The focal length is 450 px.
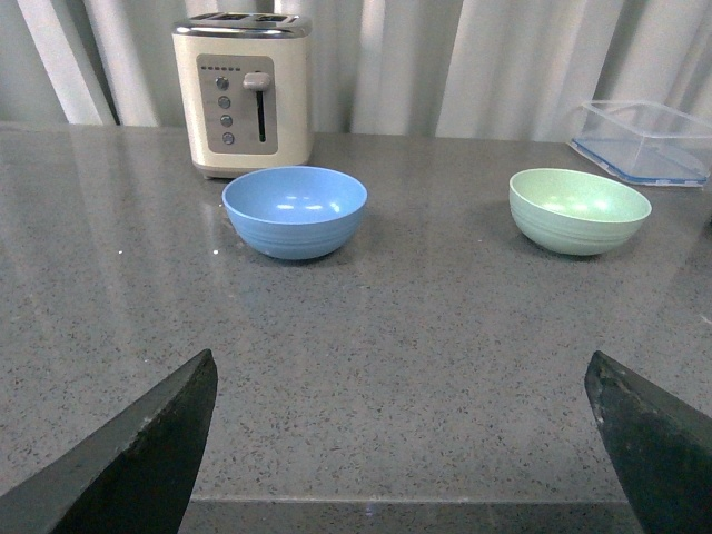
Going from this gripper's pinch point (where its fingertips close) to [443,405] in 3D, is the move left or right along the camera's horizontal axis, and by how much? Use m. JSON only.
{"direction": "right", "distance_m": 0.046}

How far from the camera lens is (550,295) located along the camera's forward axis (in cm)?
38.6

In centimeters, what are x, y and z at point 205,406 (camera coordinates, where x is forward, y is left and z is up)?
(9.3, 3.2, -2.8)

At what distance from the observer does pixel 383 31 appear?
0.693 metres

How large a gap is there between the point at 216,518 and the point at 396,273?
24.9cm

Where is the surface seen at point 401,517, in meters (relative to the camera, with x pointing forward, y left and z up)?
(0.223, -0.023, -0.123)

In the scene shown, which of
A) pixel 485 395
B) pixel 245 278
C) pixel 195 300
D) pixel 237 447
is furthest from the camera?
pixel 245 278

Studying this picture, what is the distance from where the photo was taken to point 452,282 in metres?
0.398

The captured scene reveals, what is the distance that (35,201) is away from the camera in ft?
1.676

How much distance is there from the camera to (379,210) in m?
0.520

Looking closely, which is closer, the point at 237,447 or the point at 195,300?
the point at 237,447

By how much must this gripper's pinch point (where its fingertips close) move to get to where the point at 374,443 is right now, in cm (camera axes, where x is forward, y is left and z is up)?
(15.3, -0.2, -7.6)

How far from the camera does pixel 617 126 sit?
0.662 m

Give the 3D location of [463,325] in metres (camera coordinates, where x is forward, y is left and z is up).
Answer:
(0.347, -0.084, -0.041)

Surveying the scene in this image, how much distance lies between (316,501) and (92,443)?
182 mm

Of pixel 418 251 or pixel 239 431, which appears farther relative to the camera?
pixel 418 251

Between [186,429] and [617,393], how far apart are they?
8.5cm

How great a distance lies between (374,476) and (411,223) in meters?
0.311

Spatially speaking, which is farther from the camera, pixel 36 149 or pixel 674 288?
pixel 36 149

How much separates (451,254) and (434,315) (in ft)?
0.340

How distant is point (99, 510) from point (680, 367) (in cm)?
37.4

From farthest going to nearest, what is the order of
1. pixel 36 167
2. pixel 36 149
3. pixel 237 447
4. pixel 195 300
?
1. pixel 36 149
2. pixel 36 167
3. pixel 195 300
4. pixel 237 447

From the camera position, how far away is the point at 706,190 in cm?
63.1

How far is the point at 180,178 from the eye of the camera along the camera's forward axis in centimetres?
58.5

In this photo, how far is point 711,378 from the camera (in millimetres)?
311

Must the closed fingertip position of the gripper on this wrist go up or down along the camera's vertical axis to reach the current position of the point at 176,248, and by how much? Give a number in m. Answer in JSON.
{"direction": "up", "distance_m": 0.046}

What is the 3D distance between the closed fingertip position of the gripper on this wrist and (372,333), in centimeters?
23.5
